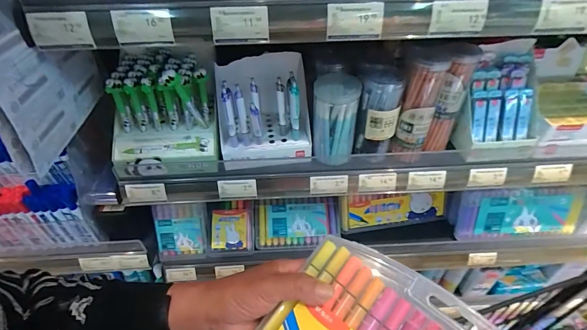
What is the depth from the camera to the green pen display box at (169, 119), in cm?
55.4
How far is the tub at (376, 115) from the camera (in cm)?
52.6
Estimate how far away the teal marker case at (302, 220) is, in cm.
74.8
